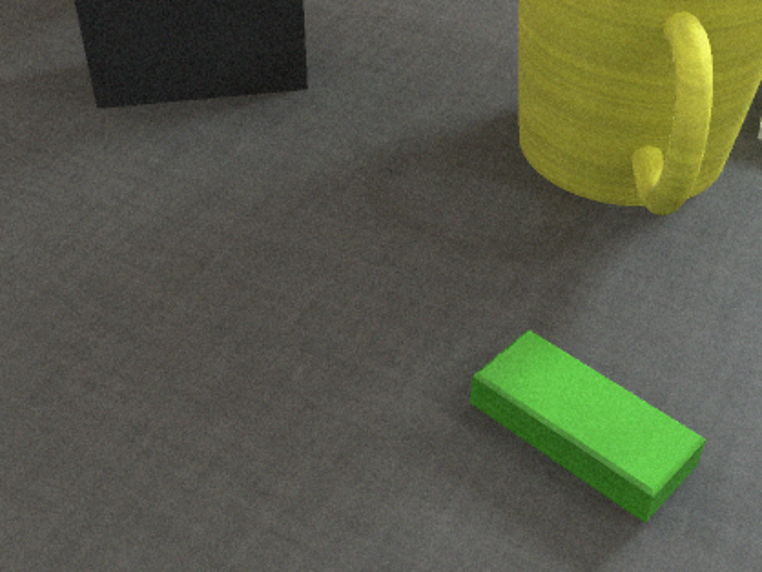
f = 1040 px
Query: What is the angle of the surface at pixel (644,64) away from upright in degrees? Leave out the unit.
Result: 5
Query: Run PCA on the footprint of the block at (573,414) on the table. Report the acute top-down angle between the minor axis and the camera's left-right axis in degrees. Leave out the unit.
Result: 47
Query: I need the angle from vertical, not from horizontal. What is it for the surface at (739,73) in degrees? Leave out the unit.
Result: 6
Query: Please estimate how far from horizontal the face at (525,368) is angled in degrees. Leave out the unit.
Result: 0
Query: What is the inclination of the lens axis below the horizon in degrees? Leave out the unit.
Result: 43
